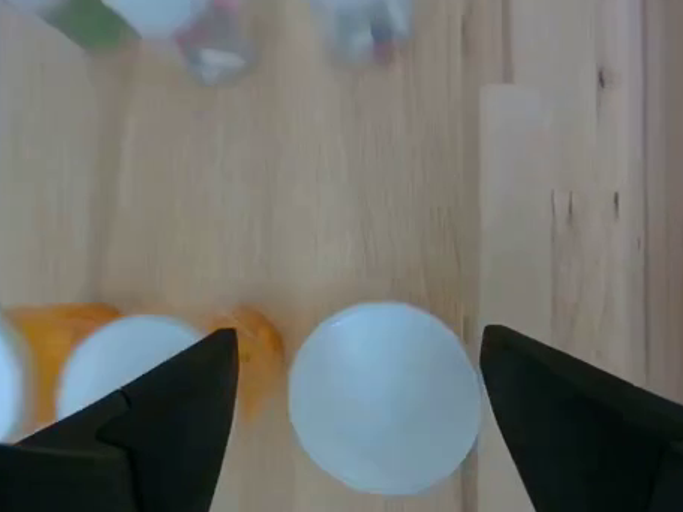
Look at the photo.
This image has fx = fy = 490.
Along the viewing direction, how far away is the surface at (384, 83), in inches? 7.2
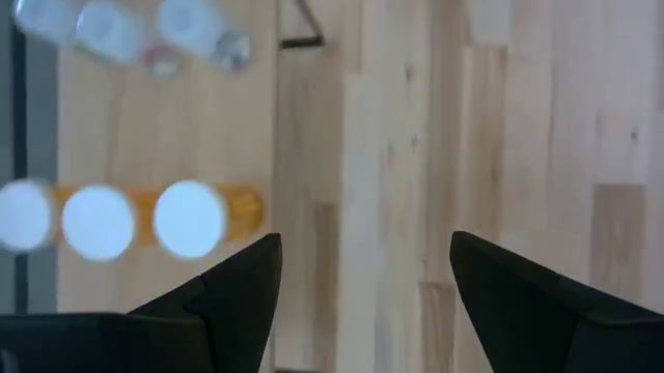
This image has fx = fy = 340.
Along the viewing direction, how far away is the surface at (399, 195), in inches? 15.0
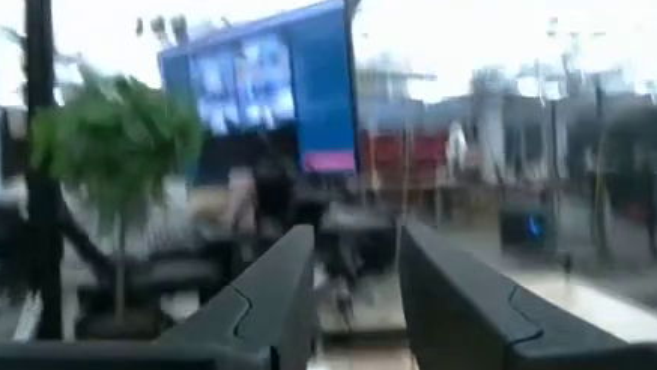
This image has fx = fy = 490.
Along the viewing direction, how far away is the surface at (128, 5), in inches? 134.9
